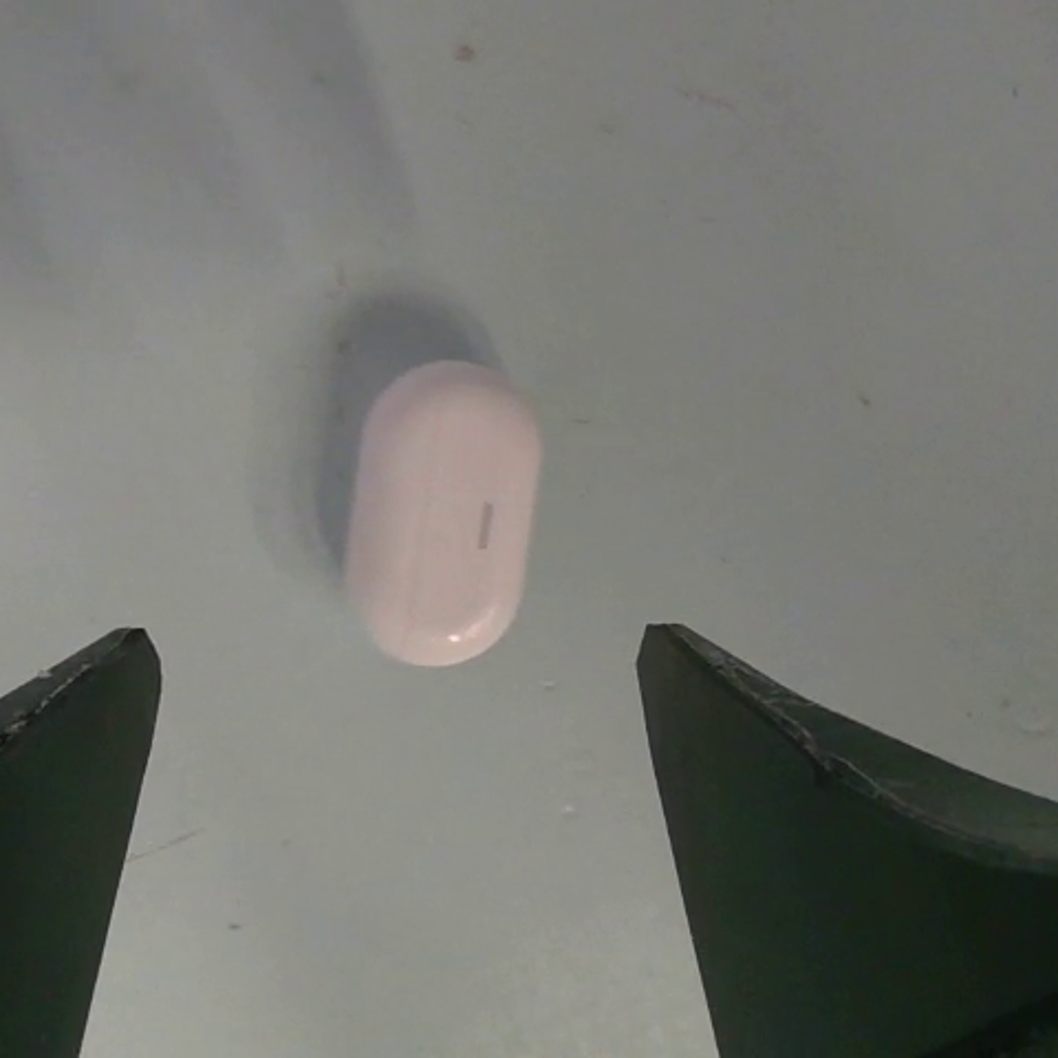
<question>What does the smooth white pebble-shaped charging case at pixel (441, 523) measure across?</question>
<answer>3.9 centimeters.</answer>
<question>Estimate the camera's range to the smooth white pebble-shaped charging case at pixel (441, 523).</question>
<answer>20.4 centimeters.</answer>
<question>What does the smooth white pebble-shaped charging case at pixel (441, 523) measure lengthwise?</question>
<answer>6.6 centimeters.</answer>
